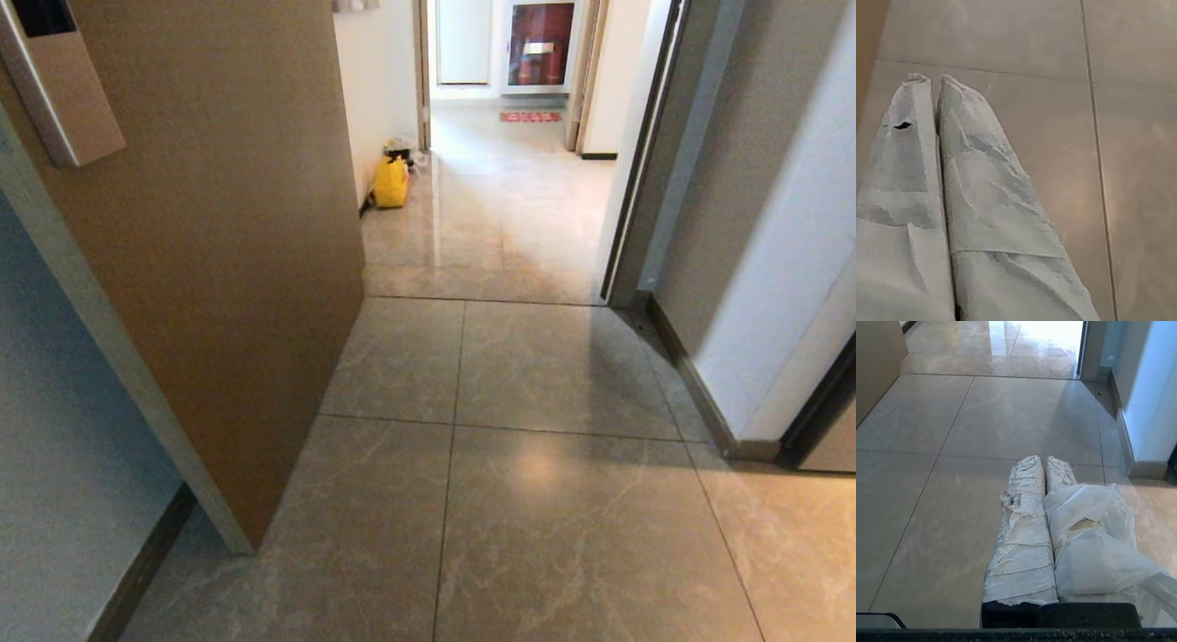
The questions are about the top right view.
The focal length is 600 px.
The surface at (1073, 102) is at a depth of 112.4cm.
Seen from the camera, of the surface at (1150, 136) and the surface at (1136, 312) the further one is the surface at (1150, 136).
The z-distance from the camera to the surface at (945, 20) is 122.7cm.
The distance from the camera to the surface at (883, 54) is 112.8cm.
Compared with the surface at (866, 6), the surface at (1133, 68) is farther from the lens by 29.7cm.
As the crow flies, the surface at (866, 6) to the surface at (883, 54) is 21.5cm.
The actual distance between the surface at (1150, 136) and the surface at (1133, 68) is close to 17.7cm.
